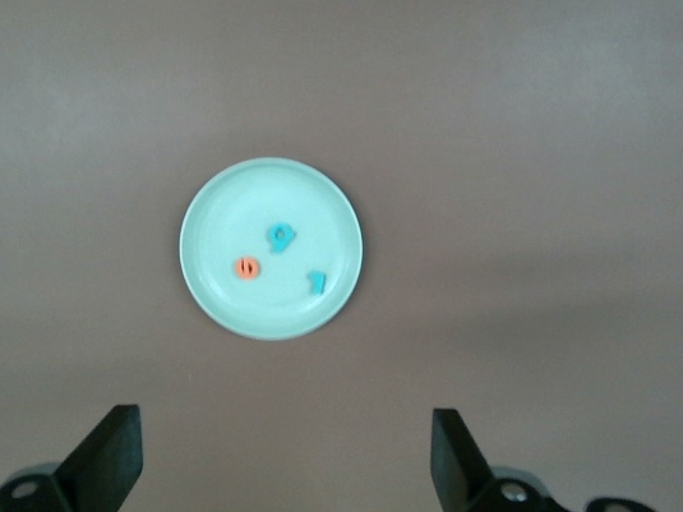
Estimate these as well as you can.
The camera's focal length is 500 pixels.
The surface at (420, 381) sits 598 millimeters from the camera.
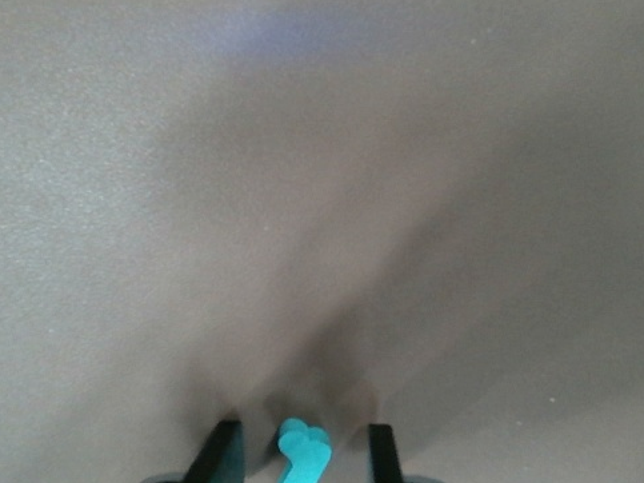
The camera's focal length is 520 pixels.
The surface at (515, 323) sits 153 millimeters from the camera.
